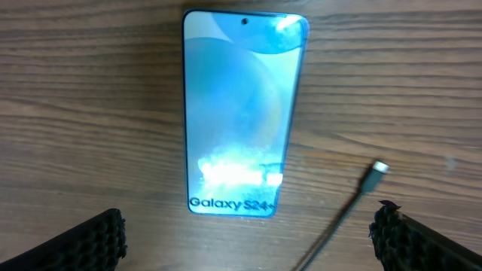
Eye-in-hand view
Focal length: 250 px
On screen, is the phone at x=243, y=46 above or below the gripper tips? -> Above
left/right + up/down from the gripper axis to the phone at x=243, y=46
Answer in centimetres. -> Right 0.2 cm / up 5.6 cm
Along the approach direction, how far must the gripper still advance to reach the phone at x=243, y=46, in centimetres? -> About 8.8 cm
